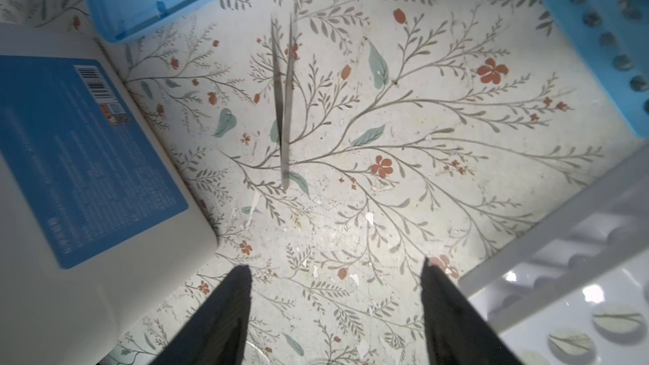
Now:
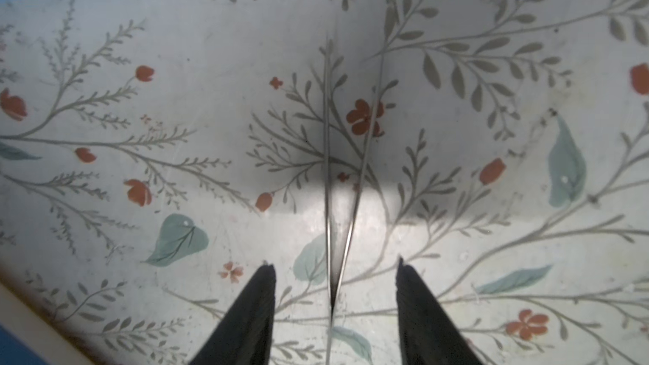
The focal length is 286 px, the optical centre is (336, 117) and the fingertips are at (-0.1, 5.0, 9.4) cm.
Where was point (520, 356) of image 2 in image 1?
[383, 190]
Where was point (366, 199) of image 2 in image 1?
[295, 92]
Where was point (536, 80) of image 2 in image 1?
[355, 24]
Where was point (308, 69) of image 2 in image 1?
[269, 33]
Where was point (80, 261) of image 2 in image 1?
[190, 136]
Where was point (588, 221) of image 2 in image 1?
[396, 96]
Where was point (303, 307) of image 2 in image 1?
[275, 158]
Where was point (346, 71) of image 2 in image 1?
[282, 32]
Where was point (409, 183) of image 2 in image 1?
[312, 82]
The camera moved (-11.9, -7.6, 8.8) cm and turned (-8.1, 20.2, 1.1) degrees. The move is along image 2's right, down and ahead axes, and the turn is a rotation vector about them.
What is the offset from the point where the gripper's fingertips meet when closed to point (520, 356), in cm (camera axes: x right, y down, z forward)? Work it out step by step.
Match in image 1: (383, 190)
Lens distortion: small
Corrected for the turn = (383, 190) rotated by (8.1, -20.2, -1.1) degrees = (282, 148)
Parallax in x = 282 − 520 = -238 px
Pixels from centre = 282 − 336 = -54 px
Depth = (focal length × move right − pixels from centre × move ahead) / parallax = (286 × (-11.9) − (-54) × 8.8) / (-238) = (-3403.4 − (-475.2)) / (-238) = -2928.2 / (-238) = 12.3 cm
Right of the camera ≈ 8.0 cm
Down from the camera ≈ 9.6 cm
Offset = (right, down, depth) − fingertips = (8.0, 9.6, 12.3) − (-0.1, 5.0, 9.4) = (8.1, 4.6, 2.9) cm
Between the fingers? no
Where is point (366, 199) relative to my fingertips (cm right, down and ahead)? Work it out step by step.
Match in image 1: (295, 92)
Lens distortion: small
Corrected for the turn = (295, 92) rotated by (8.1, -20.2, -1.1) degrees = (178, 46)
Parallax in x = 178 − 366 = -188 px
Pixels from centre = 178 − 336 = -158 px
Depth = (focal length × move right − pixels from centre × move ahead) / parallax = (286 × (-11.9) − (-158) × 8.8) / (-188) = (-3403.4 − (-1390.4)) / (-188) = -2013 / (-188) = 10.7 cm
Right of the camera ≈ 1.1 cm
Down from the camera ≈ 2.9 cm
Offset = (right, down, depth) − fingertips = (1.1, 2.9, 10.7) − (-0.1, 5.0, 9.4) = (1.2, -2.1, 1.3) cm
Between the fingers? no
